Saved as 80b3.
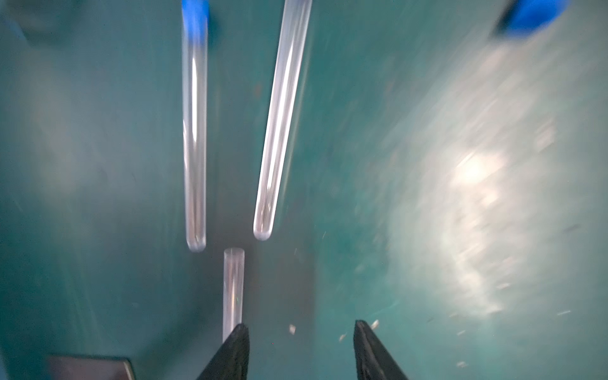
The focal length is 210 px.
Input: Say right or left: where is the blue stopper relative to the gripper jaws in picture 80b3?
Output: Right
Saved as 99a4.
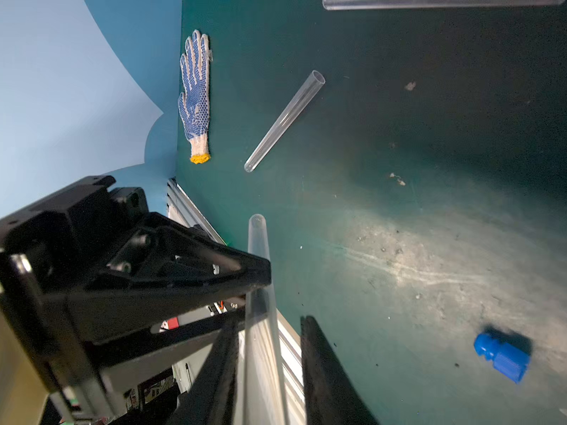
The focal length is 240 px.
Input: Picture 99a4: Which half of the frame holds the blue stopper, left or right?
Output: Right
